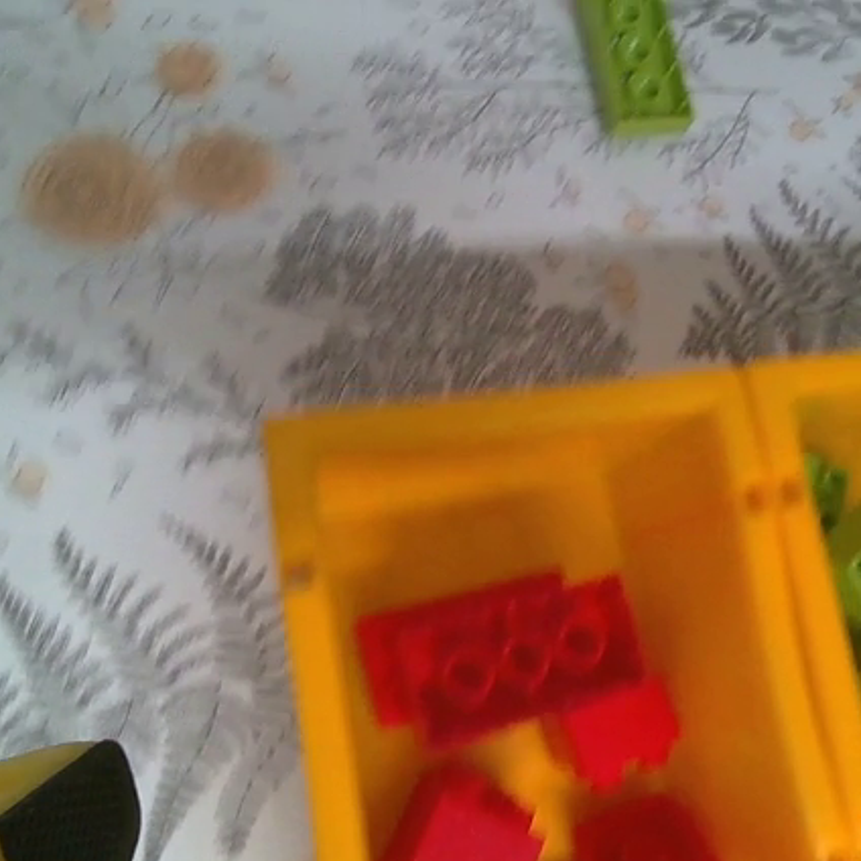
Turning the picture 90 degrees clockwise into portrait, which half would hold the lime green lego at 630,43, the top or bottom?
bottom
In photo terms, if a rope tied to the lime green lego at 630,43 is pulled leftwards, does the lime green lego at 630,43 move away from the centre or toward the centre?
toward the centre
